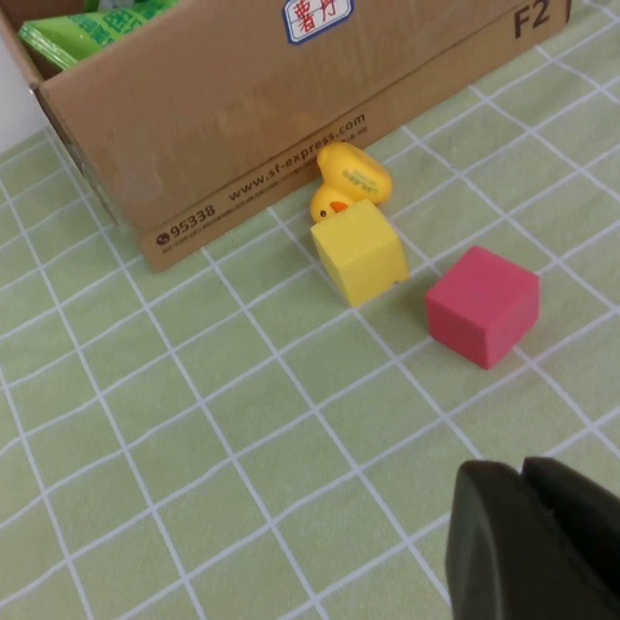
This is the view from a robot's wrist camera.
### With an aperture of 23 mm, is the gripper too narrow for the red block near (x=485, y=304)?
yes

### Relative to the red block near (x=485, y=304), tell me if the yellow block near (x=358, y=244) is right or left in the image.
left

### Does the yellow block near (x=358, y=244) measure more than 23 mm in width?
yes

